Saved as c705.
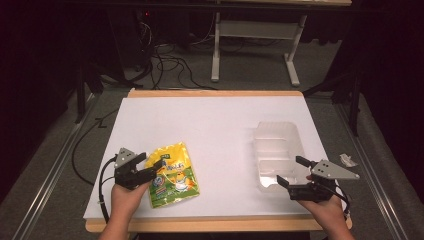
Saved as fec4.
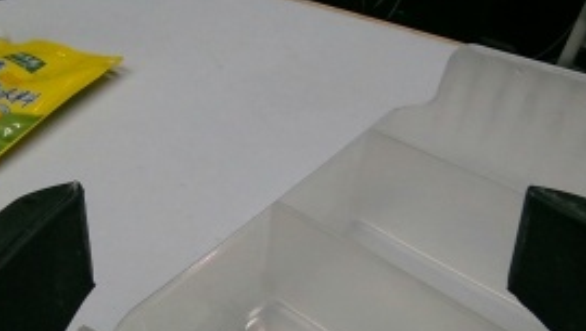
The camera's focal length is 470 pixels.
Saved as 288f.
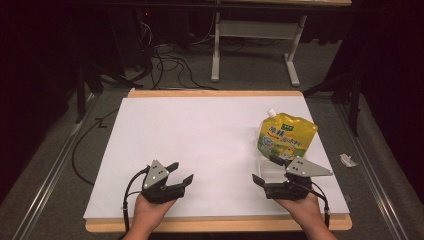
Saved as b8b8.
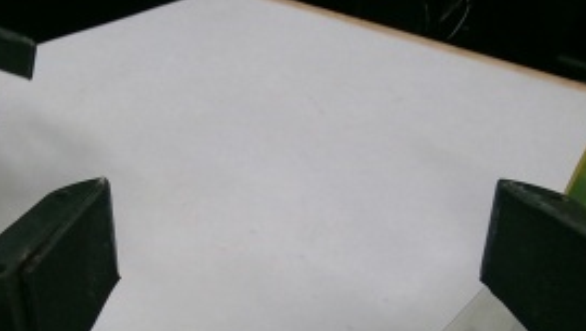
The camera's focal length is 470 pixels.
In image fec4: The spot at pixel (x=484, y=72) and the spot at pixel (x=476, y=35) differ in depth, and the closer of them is the spot at pixel (x=484, y=72).
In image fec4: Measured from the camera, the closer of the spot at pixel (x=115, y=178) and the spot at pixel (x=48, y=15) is the spot at pixel (x=115, y=178).
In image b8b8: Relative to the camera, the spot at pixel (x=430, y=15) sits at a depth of 178.6 centimeters.
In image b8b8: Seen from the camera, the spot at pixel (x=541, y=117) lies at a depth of 40.1 centimeters.
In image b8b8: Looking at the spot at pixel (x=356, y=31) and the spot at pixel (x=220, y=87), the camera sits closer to the spot at pixel (x=220, y=87).
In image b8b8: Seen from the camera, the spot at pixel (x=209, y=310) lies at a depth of 24.4 centimeters.
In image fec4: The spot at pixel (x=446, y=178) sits 22.0 centimeters from the camera.
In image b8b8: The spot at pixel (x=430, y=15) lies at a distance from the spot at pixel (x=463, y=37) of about 20.0 centimeters.
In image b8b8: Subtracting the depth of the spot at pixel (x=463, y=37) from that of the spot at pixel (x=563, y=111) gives -149.1 centimeters.
